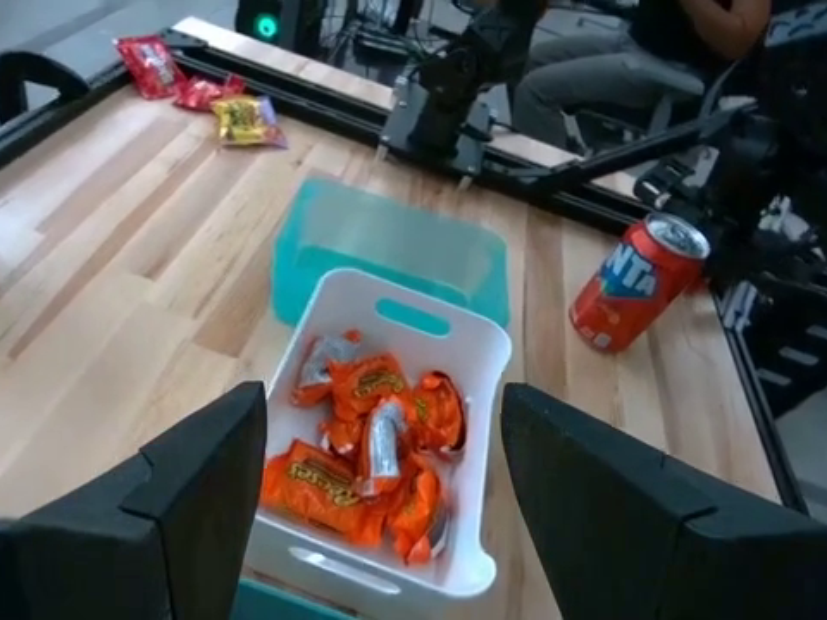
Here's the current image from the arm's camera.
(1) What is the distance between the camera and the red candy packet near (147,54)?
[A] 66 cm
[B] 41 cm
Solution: A
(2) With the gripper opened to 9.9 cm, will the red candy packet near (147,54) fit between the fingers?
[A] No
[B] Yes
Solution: B
